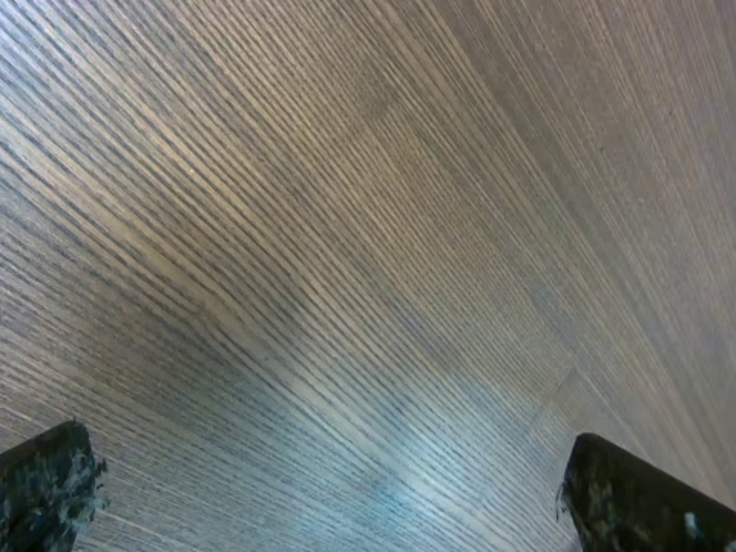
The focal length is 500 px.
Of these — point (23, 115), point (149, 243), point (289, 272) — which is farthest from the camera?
point (289, 272)

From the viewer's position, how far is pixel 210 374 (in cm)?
15.1

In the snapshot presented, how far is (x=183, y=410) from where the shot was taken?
14.9 cm

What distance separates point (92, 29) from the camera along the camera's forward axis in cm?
11.9

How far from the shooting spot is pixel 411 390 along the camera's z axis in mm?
198

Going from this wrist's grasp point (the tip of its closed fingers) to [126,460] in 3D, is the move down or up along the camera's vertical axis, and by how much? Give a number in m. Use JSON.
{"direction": "down", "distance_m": 0.020}

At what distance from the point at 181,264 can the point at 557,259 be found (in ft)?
0.55

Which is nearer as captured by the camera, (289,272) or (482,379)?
(289,272)

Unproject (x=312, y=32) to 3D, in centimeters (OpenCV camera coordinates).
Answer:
(-1.7, -7.4, 15.0)

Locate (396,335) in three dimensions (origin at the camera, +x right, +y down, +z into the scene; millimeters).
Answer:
(10, 22, 189)

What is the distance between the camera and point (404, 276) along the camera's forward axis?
18.6 centimetres

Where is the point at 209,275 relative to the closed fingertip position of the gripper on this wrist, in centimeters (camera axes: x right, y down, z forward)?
(-4.0, -3.4, 5.1)

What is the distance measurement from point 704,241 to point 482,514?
207 millimetres

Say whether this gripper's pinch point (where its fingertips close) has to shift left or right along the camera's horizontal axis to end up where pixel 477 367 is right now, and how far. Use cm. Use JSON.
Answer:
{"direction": "right", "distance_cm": 5.4}

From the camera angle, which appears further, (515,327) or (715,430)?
(715,430)

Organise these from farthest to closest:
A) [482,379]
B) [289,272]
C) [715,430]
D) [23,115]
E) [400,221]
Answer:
[715,430]
[482,379]
[400,221]
[289,272]
[23,115]

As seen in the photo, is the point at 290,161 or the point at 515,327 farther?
the point at 515,327

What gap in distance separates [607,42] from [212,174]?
188mm

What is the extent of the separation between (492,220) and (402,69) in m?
0.07

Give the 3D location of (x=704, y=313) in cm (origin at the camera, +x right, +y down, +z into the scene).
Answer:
(20.9, 2.3, 32.0)

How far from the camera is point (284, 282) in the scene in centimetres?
16.0

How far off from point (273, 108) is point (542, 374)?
175 mm

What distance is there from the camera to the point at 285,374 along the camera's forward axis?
0.17 metres

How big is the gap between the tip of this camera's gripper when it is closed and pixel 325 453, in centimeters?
9.1

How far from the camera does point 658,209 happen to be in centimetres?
27.1

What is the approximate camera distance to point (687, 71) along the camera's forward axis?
0.861ft
